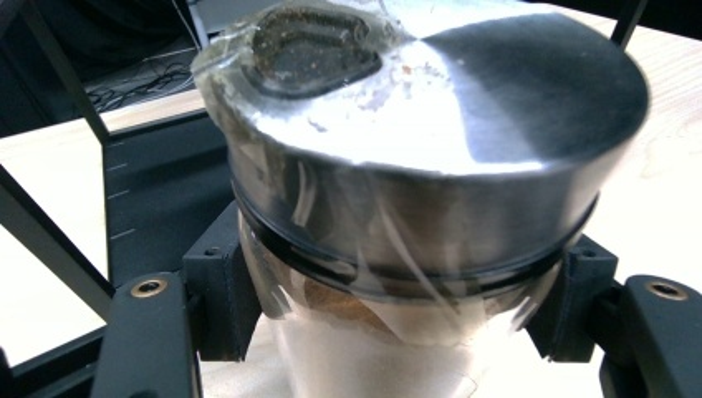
depth of the spot at [86, 40]
(A) 339.5 centimeters
(B) 912.0 centimeters
(C) 556.4 centimeters
(D) 207.1 centimeters
Answer:
D
Camera-to-spot at [17, 83] range?
(A) 63.7 centimeters
(B) 296.2 centimeters
(C) 137.3 centimeters
Answer:
C
Is the spot at [679, 48] nearer to the point the photo was taken from than the spot at [661, 201]?
(A) No
(B) Yes
Answer:
A
For this image, determine the depth of the spot at [182, 33].
(A) 226.6 centimeters
(B) 465.2 centimeters
Answer:
A
Estimate the distance that separates the spot at [164, 103] and the spot at [679, 48].
(A) 62.0 centimeters
(B) 31.5 centimeters
Answer:
A
